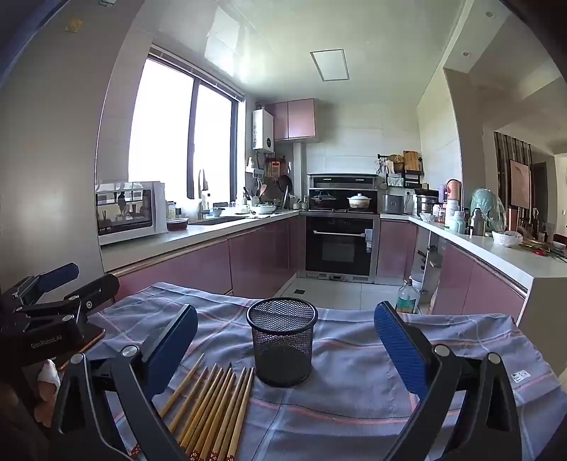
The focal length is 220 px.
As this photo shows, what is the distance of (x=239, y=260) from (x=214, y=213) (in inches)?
27.25

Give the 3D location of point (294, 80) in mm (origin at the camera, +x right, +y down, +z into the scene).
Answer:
(109, -1838, 1920)

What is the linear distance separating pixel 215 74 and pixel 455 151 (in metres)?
2.35

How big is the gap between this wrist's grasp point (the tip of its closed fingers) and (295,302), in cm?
17.3

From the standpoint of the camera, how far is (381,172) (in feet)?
8.15

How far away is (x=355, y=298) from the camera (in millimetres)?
2025

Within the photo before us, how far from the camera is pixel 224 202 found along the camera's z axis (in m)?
2.36

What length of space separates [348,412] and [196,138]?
7.105 feet

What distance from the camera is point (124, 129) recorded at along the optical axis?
91.7cm

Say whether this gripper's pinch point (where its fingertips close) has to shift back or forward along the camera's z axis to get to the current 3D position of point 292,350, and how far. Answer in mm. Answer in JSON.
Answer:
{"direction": "forward", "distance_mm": 110}

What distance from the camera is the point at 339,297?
6.779ft

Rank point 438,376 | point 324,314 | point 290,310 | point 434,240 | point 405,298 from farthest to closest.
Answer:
1. point 405,298
2. point 434,240
3. point 324,314
4. point 290,310
5. point 438,376

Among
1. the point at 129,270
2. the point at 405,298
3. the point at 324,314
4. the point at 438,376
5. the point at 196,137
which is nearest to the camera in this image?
the point at 438,376

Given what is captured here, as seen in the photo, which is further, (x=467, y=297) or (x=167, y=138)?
(x=167, y=138)

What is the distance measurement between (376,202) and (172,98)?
8.051 ft

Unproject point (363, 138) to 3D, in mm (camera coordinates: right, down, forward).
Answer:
(1038, -1420, 2512)

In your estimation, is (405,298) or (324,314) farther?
(405,298)

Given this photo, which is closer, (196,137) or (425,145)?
(196,137)

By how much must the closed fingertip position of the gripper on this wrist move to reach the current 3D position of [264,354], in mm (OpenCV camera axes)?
(-27, 99, 118)

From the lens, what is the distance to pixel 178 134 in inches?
59.61

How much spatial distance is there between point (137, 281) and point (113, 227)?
27.5 cm

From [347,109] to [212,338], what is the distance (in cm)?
310.4

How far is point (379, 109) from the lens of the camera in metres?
2.33

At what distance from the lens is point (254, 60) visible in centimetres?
150.2

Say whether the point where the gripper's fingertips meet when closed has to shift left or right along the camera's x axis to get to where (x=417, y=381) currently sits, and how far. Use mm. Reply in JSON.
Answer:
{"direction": "right", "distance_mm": 50}

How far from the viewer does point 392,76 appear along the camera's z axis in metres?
1.55

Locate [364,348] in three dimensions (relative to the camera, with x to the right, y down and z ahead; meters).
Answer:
(0.129, 0.167, 0.308)
